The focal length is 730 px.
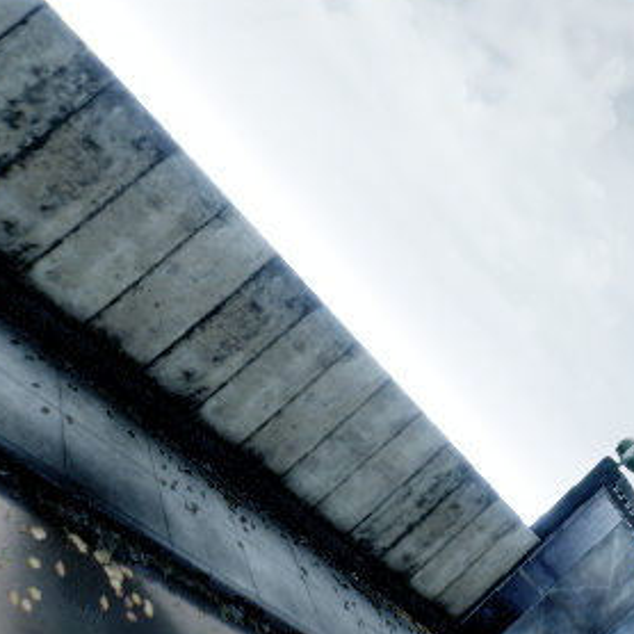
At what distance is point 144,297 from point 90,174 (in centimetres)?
212

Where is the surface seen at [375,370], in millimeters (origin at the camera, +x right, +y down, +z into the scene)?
(1163, 962, 13934)

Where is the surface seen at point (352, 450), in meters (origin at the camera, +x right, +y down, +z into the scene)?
(0.77, 2.55, 14.70)

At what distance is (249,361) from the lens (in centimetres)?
1290

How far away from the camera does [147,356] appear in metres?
12.2

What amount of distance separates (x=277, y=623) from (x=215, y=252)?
5.69m

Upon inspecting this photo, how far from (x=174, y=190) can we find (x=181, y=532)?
4.86m

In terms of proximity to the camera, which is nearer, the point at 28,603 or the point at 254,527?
the point at 28,603

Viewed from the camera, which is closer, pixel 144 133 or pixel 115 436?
pixel 144 133

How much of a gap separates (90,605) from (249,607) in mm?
3454

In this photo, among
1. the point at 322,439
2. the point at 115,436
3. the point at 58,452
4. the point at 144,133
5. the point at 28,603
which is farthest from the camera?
the point at 322,439

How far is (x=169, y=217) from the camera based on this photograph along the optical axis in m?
11.2

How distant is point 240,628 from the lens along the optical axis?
1081cm

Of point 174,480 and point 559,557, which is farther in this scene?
point 559,557

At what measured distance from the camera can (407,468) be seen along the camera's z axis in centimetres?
1547

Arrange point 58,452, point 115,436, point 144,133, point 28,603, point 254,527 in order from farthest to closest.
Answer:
point 254,527 → point 115,436 → point 144,133 → point 58,452 → point 28,603

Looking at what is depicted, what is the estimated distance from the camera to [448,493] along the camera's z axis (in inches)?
641

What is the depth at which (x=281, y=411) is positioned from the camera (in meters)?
13.6

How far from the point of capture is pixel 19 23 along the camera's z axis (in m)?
9.33

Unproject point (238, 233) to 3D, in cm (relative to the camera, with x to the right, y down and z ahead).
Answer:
(-118, -136, 1168)

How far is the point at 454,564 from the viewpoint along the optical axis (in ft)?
57.5

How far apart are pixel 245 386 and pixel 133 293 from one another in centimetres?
268

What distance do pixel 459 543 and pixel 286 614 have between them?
21.6 ft
